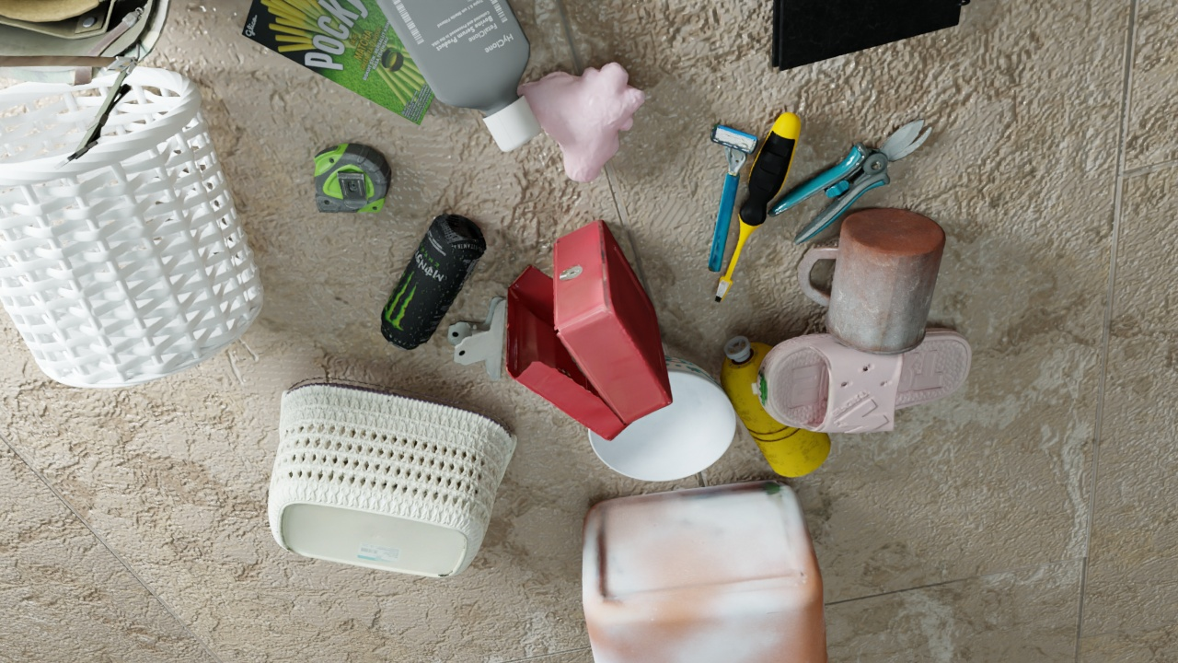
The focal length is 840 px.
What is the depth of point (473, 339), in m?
0.82
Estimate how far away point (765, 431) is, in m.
0.82
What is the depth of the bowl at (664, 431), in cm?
85.4
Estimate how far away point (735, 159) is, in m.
0.74
